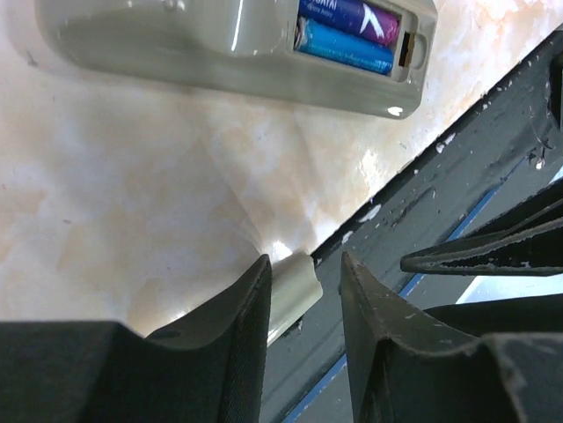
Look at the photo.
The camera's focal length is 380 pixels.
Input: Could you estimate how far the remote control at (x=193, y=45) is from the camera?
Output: Depth: 92 millimetres.
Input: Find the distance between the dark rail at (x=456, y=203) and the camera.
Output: I'd estimate 225 millimetres.
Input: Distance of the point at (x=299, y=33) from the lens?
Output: About 109 millimetres from the camera.
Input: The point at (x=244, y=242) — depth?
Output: 144 millimetres from the camera.
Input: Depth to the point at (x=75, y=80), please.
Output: It's 99 millimetres away.
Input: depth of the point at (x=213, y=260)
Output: Estimated at 138 millimetres.
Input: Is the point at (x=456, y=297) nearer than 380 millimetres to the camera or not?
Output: yes
